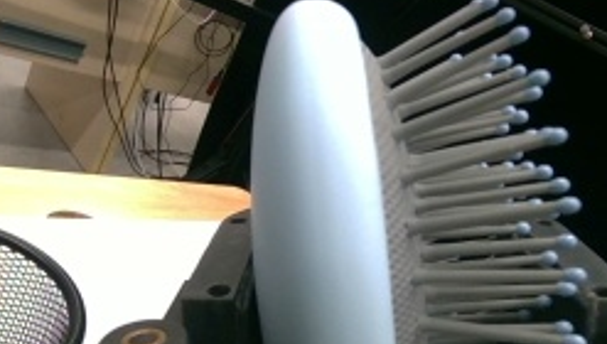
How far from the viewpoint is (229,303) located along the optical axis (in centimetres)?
7.5

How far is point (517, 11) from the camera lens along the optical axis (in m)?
1.155

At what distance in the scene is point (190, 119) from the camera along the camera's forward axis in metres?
1.786

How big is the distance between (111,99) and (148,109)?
0.132 metres

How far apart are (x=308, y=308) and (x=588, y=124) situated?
3.801 ft

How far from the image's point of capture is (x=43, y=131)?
5.816ft

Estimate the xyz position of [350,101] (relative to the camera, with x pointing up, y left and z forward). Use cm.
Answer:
(0.9, -0.6, 7.2)

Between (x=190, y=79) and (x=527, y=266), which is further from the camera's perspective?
(x=190, y=79)

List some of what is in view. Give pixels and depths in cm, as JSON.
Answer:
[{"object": "ball-tipped bristles", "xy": [495, 229], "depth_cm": 8.0}]

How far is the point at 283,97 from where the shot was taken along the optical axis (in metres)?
0.073

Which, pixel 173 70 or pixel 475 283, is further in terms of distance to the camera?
pixel 173 70

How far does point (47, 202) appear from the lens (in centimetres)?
43.1

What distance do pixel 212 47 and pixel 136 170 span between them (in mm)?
450

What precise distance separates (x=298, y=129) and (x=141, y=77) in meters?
1.603

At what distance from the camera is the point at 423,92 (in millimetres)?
90

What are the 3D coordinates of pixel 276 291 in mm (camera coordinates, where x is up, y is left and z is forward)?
(-16, 4, 69)

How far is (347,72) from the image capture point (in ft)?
0.247

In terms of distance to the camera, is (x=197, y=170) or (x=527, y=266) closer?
(x=527, y=266)
